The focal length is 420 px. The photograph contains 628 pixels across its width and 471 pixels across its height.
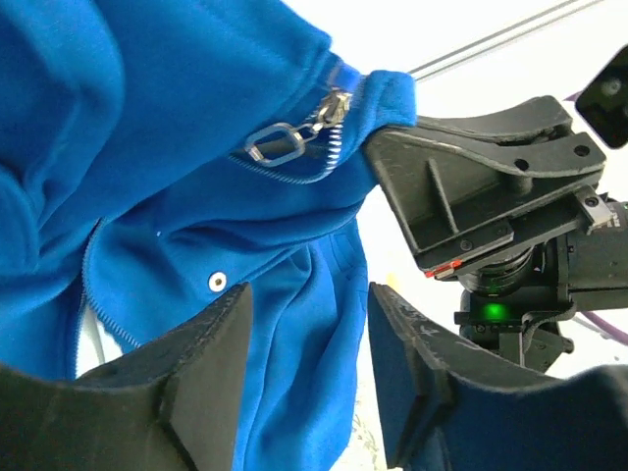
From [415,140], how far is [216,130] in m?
0.081

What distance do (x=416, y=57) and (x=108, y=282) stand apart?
2.608ft

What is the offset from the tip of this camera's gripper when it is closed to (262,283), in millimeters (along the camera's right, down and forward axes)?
(-49, 25, 254)

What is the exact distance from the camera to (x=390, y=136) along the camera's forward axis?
0.169m

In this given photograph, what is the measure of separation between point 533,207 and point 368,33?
65.2 centimetres

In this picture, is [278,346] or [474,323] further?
[278,346]

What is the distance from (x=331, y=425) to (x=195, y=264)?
209 millimetres

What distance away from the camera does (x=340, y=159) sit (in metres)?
0.171

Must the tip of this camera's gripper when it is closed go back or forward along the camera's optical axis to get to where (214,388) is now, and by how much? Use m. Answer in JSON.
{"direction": "back", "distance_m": 0.061}

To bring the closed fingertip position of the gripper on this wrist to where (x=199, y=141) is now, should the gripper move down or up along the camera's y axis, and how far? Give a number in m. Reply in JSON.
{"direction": "up", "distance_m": 0.059}

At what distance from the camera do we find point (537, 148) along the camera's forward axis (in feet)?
0.647

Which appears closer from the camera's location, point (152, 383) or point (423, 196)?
point (152, 383)

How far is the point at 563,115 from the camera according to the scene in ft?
0.692

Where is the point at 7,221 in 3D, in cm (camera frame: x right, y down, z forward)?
(-14.9, -0.7, 20.5)

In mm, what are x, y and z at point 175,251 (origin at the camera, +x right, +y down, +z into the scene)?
(-95, 11, 289)

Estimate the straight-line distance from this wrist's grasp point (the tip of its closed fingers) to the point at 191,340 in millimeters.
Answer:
64

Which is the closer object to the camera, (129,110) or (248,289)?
(248,289)

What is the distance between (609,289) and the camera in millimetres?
271

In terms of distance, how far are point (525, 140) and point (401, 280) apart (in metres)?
0.598

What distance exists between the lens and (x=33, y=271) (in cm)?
22.6

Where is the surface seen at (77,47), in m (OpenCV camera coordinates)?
(-0.074, -0.058, 0.131)

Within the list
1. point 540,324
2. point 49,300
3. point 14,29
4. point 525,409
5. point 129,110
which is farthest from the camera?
point 540,324

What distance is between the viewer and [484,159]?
0.186 m

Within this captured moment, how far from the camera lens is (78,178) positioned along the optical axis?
0.195 metres

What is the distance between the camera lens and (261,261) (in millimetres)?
304

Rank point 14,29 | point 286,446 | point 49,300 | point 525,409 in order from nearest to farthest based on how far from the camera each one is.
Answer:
point 525,409 → point 14,29 → point 49,300 → point 286,446

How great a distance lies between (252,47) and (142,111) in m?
0.053
